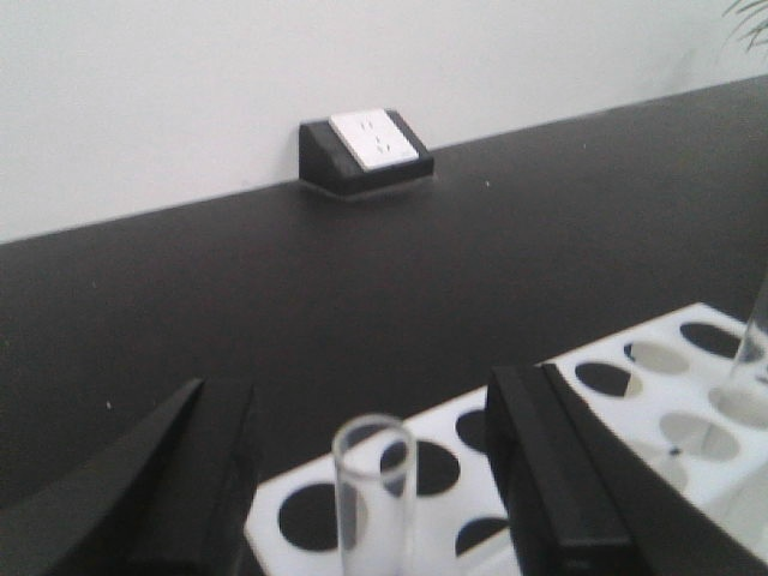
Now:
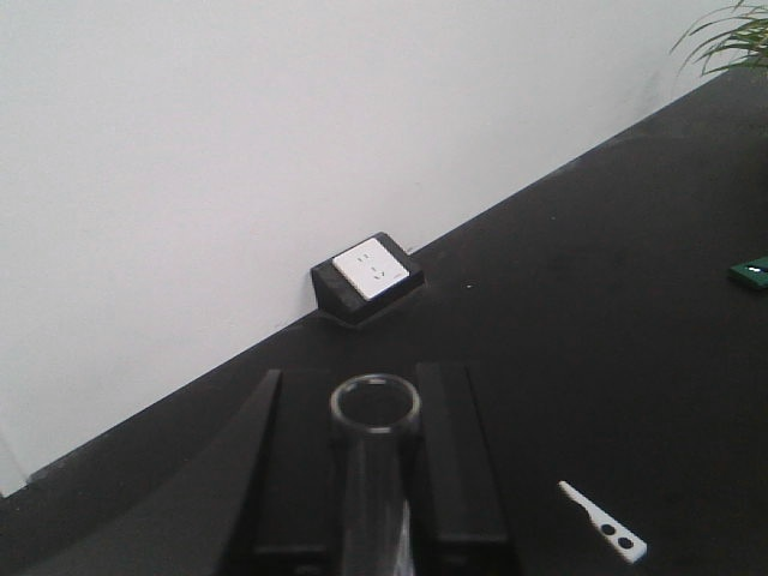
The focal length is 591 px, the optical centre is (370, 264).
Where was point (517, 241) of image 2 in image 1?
[544, 158]
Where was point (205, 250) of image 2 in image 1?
[173, 40]
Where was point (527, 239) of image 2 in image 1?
[555, 158]
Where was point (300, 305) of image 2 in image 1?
[278, 166]
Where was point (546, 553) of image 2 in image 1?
on the gripper
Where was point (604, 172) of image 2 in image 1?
[636, 123]
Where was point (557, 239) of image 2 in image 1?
[591, 162]
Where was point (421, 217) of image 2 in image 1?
[436, 112]
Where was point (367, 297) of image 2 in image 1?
[366, 166]
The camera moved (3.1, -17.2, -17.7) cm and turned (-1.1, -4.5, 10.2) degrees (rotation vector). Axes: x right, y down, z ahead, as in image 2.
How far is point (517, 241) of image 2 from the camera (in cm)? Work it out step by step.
Same point in image 1: (544, 158)
Lens distortion: small
With the camera's turn undone = (544, 158) rotated by (1.1, 4.5, -10.2) degrees = (573, 109)
Parallax in y = 109 - 241 = -132 px
Pixels from centre = 109 - 264 = -155 px
Depth = (focal length · move down - pixels from centre · move ahead) / parallax = (591 · (-17.2) - (-155) · (-17.7)) / (-132) = (-10165.2 - 2743.5) / (-132) = -12908.7 / (-132) = 97.8 cm
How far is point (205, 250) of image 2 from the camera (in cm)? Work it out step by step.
Same point in image 1: (173, 40)
Lens distortion: small
With the camera's turn undone = (173, 40) rotated by (1.1, 4.5, -10.2) degrees = (185, 67)
Parallax in y = 67 - 250 = -183 px
Pixels from centre = 67 - 264 = -197 px
Depth = (focal length · move down - pixels from centre · move ahead) / parallax = (591 · (-17.2) - (-197) · (-17.7)) / (-183) = (-10165.2 - 3486.9) / (-183) = -13652.1 / (-183) = 74.6 cm
